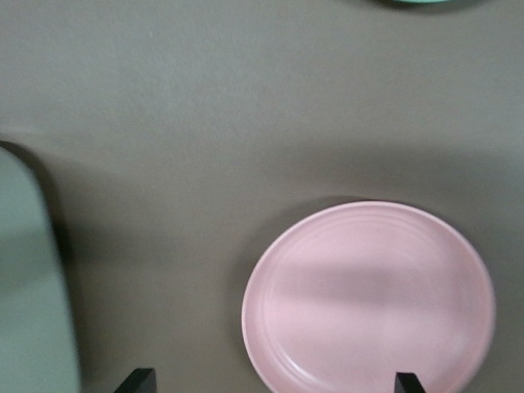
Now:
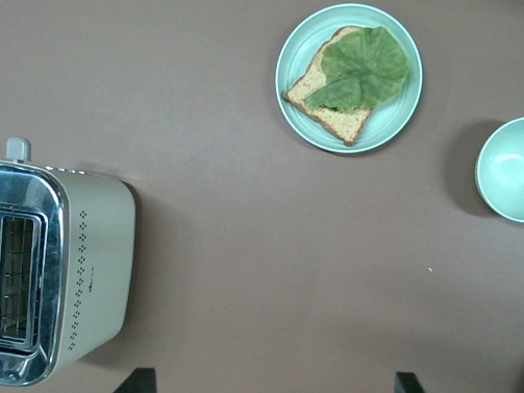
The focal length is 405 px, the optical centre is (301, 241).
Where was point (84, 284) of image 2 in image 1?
out of view
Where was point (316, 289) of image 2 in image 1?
[401, 277]
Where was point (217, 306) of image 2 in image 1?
[233, 333]
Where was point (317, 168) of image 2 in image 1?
[379, 48]
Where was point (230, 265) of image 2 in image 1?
[243, 261]
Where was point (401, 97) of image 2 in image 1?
out of view
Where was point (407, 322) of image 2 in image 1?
out of view
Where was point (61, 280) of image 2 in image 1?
out of view
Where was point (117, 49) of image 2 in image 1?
out of view
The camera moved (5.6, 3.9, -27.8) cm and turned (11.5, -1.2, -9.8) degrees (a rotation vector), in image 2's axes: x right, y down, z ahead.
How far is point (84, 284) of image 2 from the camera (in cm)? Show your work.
Same point in image 1: out of view, so can't triangulate
Estimated depth ≈ 48.6 cm
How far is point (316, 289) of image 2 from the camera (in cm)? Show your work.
Same point in image 1: (401, 277)
Lens distortion: small
Without the rotation = (401, 277) rotated by (-11.5, 1.2, 9.8) degrees = (399, 380)
Shift in y = 380 - 289 = 91 px
Pixels from centre = 380 - 241 = 139 px
Depth = (focal length * move down - pixels from centre * move ahead) / shift = (405 * 3.9 - 139 * (-27.8)) / 91 = (1579.5 - (-3864.2)) / 91 = 5443.7 / 91 = 59.8 cm
